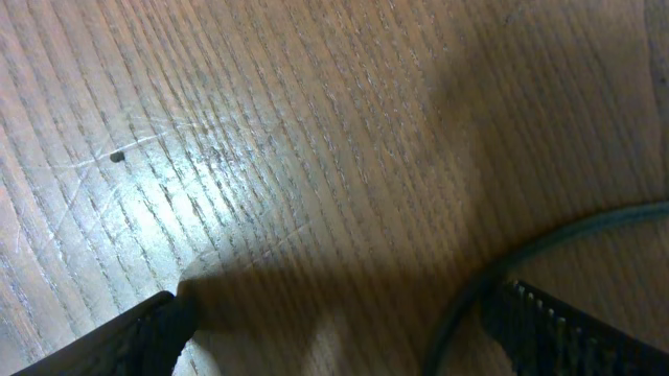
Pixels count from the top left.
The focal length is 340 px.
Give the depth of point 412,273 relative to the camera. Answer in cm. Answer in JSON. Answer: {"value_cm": 9.6}
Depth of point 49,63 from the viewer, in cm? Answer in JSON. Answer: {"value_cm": 9.3}
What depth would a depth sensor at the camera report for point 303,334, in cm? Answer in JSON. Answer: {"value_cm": 9.8}
